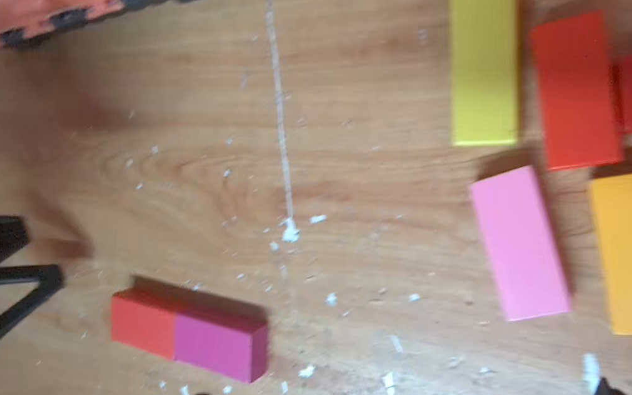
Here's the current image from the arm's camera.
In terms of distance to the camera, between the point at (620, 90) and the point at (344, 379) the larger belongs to the point at (344, 379).
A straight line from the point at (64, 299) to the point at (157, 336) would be 12.9 centimetres long.
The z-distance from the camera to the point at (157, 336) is 31.0 centimetres.
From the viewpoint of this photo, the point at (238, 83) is 28.3 centimetres away.
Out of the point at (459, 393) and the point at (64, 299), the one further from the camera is the point at (64, 299).
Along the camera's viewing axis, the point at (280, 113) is 26.5 centimetres out.
